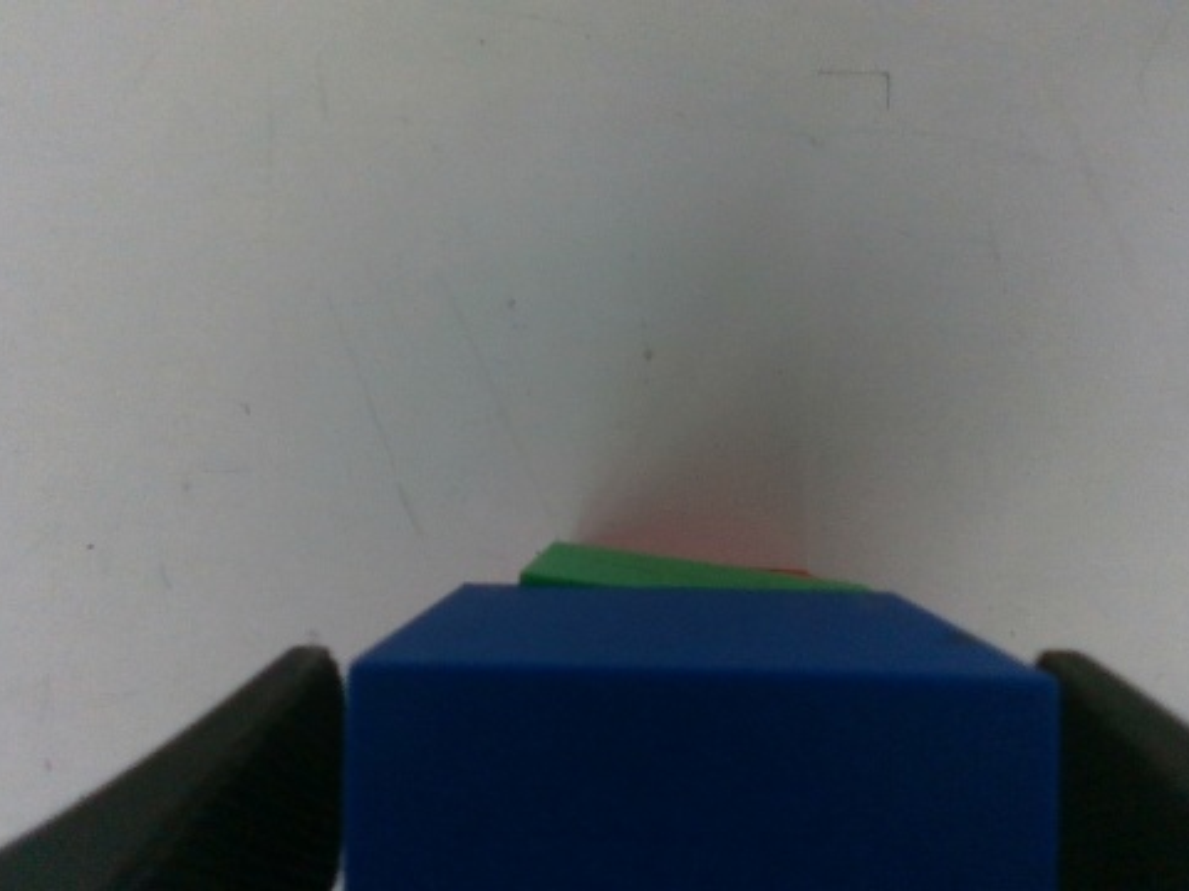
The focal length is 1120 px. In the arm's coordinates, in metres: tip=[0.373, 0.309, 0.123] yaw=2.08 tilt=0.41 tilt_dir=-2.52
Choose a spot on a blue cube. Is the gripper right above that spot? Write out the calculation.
Blue cube: at (699, 743)
Spot straight below the gripper: (674, 741)
Error right in the picture ≈ 0.002 m
Error up in the picture ≈ 0.003 m
Picture right, in the arm's axes = (cos(yaw), sin(yaw)) = (cos(2.08), sin(2.08)) = (-0.487, 0.873)
Picture up, in the arm's axes = (-sin(yaw), cos(yaw)) = (-0.873, -0.487)
Move = error right * picture right + error up * picture up = 0.002 * (-0.487, 0.873) + 0.003 * (-0.873, -0.487) = (-0.004, 0.000) m
Target = tip + move = (0.373, 0.309) + (-0.004, 0.000) = (0.369, 0.309) m
Length of the move = sqrt((-0.004)^2 + 0.000^2) = 0.004 m
Lined up (within 0.02 m)? 0.004 < 0.02, so yes
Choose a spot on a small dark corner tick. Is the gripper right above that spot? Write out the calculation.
Small dark corner tick: at (888, 75)
Spot straight below the gripper: (674, 741)
Error right in the picture ≈ 0.046 m
Error up in the picture ≈ 0.117 m
Picture right, in the arm's axes = (cos(yaw), sin(yaw)) = (cos(2.08), sin(2.08)) = (-0.487, 0.873)
Picture up, in the arm's axes = (-sin(yaw), cos(yaw)) = (-0.873, -0.487)
Move = error right * picture right + error up * picture up = 0.046 * (-0.487, 0.873) + 0.117 * (-0.873, -0.487) = (-0.125, -0.017) m
Target = tip + move = (0.373, 0.309) + (-0.125, -0.017) = (0.248, 0.292) m
Length of the move = sqrt((-0.125)^2 + (-0.017)^2) = 0.126 m
Lined up (within 0.02 m)? 0.126 >= 0.02, so no
